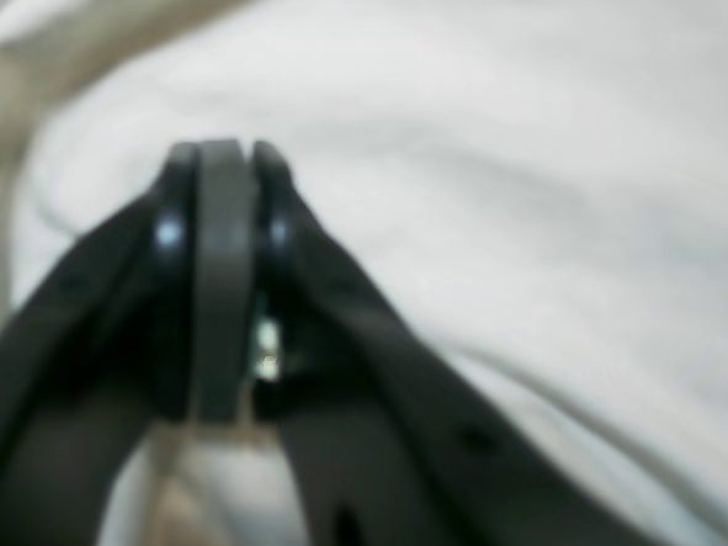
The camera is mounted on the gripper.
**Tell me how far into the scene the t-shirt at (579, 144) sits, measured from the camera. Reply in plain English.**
About 0.137 metres from the camera.

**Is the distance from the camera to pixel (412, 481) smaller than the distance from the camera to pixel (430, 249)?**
yes

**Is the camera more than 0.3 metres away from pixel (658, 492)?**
no

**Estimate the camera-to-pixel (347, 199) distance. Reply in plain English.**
About 0.133 metres.

